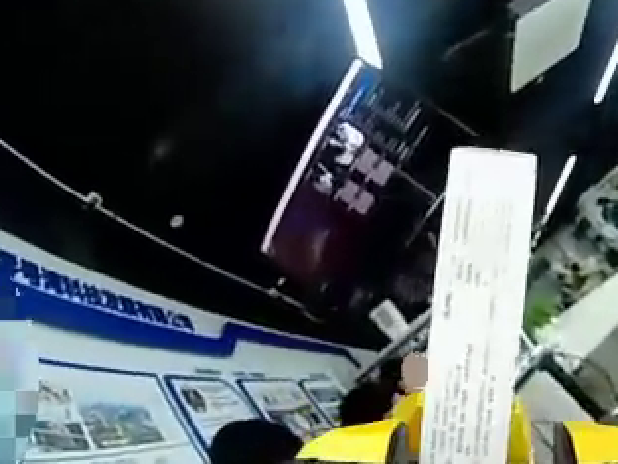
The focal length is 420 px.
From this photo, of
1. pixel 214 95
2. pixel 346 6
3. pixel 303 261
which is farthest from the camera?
pixel 214 95

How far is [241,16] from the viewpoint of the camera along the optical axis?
1.992 meters

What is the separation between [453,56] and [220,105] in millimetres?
1825

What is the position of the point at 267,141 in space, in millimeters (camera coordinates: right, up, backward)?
(-290, 569, -2667)

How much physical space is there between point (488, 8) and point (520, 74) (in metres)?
0.723

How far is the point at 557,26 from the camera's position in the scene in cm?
272.3

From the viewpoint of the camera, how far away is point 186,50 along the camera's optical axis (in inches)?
78.27

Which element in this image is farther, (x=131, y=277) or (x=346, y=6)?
(x=131, y=277)

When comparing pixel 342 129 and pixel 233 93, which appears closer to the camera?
pixel 342 129

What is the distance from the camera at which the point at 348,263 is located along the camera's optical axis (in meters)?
1.085

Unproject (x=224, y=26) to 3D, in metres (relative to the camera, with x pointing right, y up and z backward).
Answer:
(-0.528, 1.029, -1.991)

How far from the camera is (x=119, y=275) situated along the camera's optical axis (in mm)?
2247

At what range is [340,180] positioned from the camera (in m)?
0.986

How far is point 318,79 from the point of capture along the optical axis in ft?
8.165

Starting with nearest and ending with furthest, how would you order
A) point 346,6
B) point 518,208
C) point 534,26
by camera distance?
point 518,208, point 346,6, point 534,26

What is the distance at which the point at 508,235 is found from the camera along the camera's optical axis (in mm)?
114

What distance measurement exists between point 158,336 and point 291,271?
137.2cm

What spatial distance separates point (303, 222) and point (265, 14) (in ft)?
4.869

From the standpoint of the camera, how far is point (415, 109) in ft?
2.745

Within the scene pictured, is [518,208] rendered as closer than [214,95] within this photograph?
Yes

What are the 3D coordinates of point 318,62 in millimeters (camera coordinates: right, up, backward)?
(1, 1007, -2400)

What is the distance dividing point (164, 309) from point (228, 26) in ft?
5.262

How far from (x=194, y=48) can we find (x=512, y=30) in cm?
231.1
